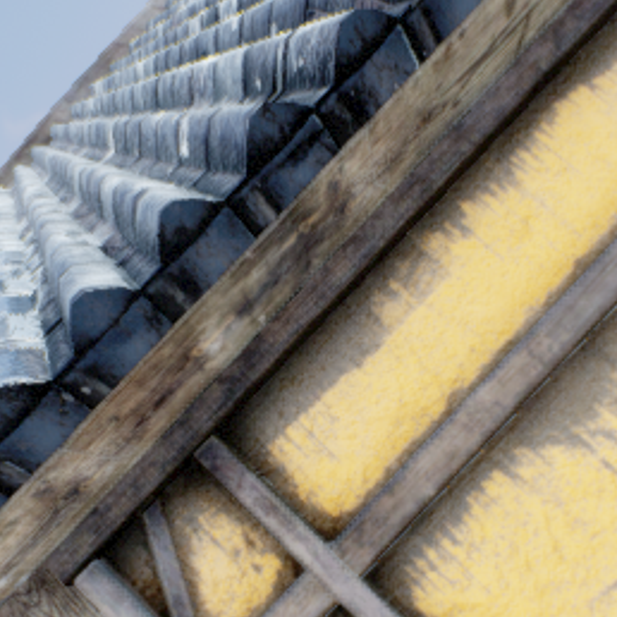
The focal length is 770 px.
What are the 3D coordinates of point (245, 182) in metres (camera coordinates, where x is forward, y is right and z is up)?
(1.18, -0.09, 0.18)

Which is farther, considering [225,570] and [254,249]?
[225,570]

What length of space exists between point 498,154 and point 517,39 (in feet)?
0.94

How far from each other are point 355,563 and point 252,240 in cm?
75

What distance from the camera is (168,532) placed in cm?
166

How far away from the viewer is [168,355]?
4.27 feet

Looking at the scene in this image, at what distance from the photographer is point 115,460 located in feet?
4.72

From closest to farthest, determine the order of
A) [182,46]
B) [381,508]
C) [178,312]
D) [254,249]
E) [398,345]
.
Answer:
[178,312], [254,249], [381,508], [398,345], [182,46]

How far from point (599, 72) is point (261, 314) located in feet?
3.21

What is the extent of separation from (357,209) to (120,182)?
18.7 inches

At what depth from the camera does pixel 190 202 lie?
1145mm

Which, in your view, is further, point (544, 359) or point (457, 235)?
point (457, 235)

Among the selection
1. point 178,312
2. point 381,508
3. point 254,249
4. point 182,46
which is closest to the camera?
point 178,312

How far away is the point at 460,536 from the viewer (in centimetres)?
158

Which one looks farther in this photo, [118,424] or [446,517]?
[446,517]

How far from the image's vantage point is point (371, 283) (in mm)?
1762

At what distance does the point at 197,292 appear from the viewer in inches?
47.7

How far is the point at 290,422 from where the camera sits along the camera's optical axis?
66.8 inches

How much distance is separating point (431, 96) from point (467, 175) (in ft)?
1.31

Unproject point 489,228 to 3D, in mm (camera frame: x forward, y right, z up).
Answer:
(1761, 406, 169)

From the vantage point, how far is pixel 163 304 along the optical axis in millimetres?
1187

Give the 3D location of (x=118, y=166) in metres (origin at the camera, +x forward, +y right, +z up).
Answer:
(2.24, -0.54, 0.38)

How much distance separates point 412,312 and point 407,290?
2.0 inches
